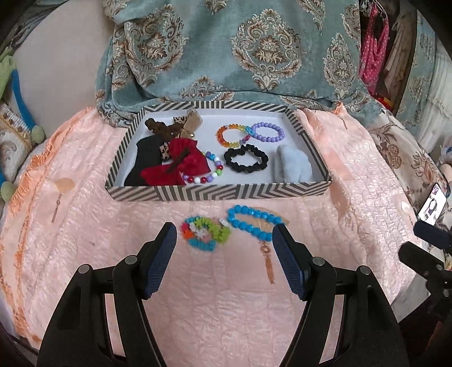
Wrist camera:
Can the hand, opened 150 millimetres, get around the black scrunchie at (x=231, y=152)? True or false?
true
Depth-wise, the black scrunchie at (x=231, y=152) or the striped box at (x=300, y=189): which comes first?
striped box
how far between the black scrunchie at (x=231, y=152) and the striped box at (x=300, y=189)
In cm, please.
12
